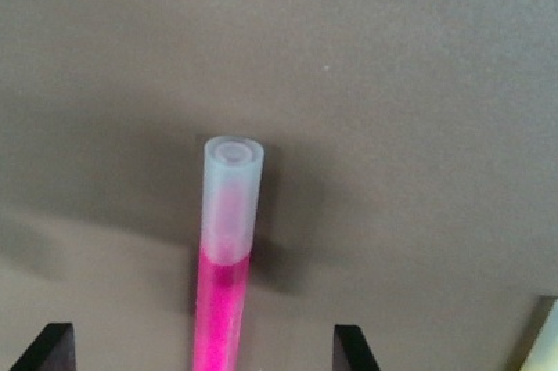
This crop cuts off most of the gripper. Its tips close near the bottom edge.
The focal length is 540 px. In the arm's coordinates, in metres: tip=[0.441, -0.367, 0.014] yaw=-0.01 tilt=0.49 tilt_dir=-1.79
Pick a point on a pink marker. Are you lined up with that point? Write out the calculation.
Pink marker: pixel (222, 310)
Spot straight below the gripper: (209, 329)
Offset right in the image: about 0.004 m
Offset up in the image: about 0.009 m
Image right, in the arm's axes = (cos(yaw), sin(yaw)) = (cos(-0.01), sin(-0.01)) = (1.000, -0.010)
Image up, in the arm's axes = (-sin(yaw), cos(yaw)) = (0.010, 1.000)
Move = offset right * image right + offset up * image up = 0.004 * (1.000, -0.010) + 0.009 * (0.010, 1.000) = (0.004, 0.009) m
Goal = tip + move = (0.441, -0.367) + (0.004, 0.009) = (0.445, -0.358) m
Length of the move = sqrt(0.004^2 + 0.009^2) = 0.010 m
Lined up (within 0.02 m)? 0.010 < 0.02, so yes
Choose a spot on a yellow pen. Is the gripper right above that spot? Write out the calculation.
Yellow pen: pixel (555, 359)
Spot straight below the gripper: (209, 329)
Offset right in the image: about 0.110 m
Offset up in the image: about -0.005 m
Image right, in the arm's axes = (cos(yaw), sin(yaw)) = (cos(-0.01), sin(-0.01)) = (1.000, -0.010)
Image up, in the arm's axes = (-sin(yaw), cos(yaw)) = (0.010, 1.000)
Move = offset right * image right + offset up * image up = 0.110 * (1.000, -0.010) + (-0.005) * (0.010, 1.000) = (0.110, -0.006) m
Goal = tip + move = (0.441, -0.367) + (0.110, -0.006) = (0.551, -0.373) m
Length of the move = sqrt(0.110^2 + (-0.006)^2) = 0.110 m
Lined up (within 0.02 m)? 0.110 >= 0.02, so no
